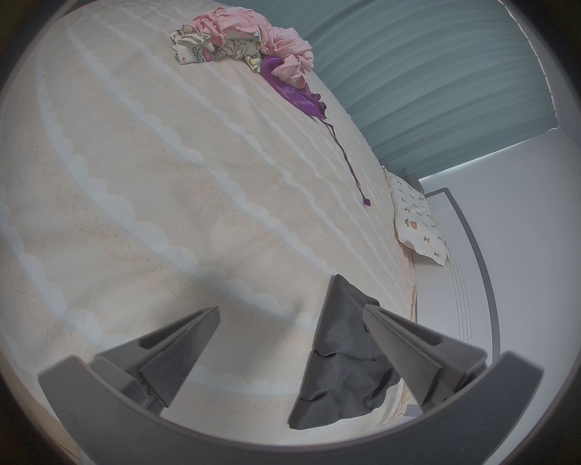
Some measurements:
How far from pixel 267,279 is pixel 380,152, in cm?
They're about 163.2 centimeters apart.
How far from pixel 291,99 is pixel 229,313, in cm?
They're about 40.9 centimeters apart.
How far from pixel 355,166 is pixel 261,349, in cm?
They're about 53.6 centimeters apart.
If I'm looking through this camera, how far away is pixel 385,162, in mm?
Pixel 385,162 sits about 1286 millimeters away.
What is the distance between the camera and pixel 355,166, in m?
0.473 meters, roughly.
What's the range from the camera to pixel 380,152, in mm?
Approximately 1263 millimeters.
